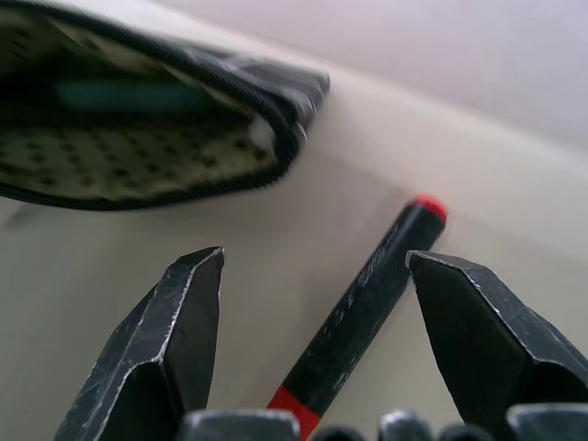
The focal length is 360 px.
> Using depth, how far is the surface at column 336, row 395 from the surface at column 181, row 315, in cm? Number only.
9.1
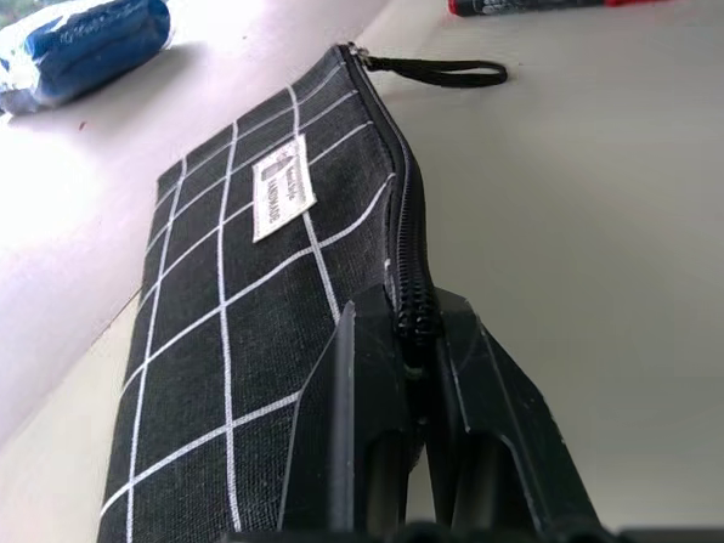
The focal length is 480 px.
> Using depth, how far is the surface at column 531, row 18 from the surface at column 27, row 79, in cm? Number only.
41.7
